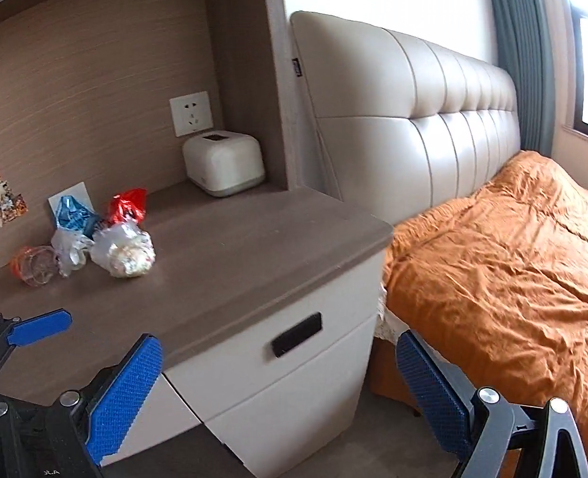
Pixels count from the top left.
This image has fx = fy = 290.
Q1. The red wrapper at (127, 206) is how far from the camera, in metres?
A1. Approximately 0.398 m.

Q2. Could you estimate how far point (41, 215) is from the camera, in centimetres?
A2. Approximately 41.8 cm.

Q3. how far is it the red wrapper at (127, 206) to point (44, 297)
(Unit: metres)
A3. Approximately 0.193 m.

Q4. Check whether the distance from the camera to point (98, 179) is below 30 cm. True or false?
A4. False.

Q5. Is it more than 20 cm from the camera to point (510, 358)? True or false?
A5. True.

